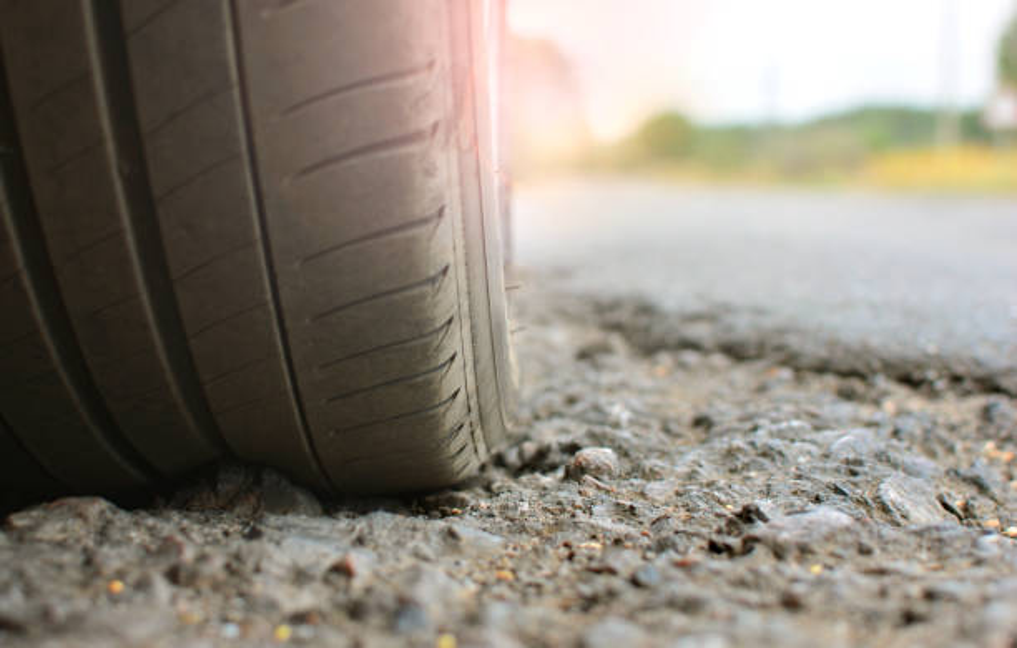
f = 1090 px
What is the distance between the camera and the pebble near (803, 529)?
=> ~27.9 centimeters
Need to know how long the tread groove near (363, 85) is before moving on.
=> ~3.7 centimeters
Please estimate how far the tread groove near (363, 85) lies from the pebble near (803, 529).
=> ~15.5 centimeters
